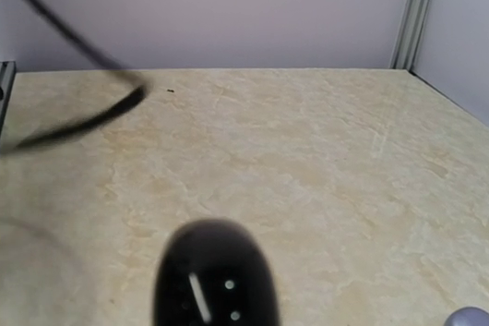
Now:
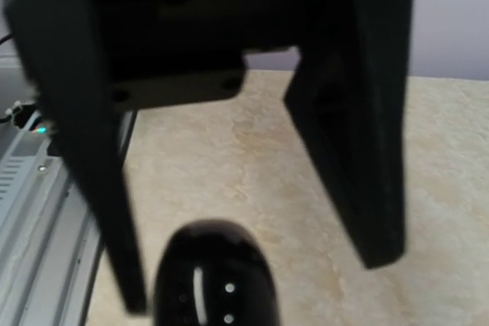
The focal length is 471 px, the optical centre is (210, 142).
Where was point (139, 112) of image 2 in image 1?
[7, 119]
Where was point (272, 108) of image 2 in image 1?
[141, 106]
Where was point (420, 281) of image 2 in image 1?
[289, 260]
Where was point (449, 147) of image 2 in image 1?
[313, 132]
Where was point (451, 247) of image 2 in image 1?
[318, 225]
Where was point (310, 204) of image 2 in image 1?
[179, 197]
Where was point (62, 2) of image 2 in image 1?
moved
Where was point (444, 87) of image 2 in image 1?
[307, 76]
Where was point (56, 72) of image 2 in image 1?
moved
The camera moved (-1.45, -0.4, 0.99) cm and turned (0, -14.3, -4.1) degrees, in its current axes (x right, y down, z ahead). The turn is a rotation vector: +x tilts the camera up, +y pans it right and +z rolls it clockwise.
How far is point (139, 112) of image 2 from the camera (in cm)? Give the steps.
In image 1: (7, 119)
Lens distortion: too large to triangulate
Estimated depth ≈ 59.2 cm
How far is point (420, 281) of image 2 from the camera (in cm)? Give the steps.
In image 1: (289, 260)
Lens distortion: too large to triangulate
Estimated depth ≈ 35.3 cm
